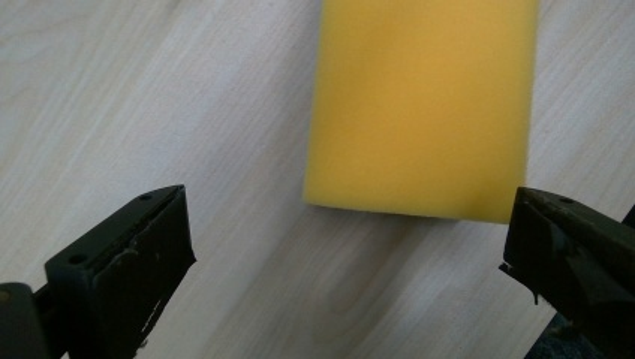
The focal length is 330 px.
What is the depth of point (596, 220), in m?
0.07
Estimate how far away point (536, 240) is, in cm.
7.9
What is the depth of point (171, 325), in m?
0.13
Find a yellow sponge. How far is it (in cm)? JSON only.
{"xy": [421, 100], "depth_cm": 10.1}
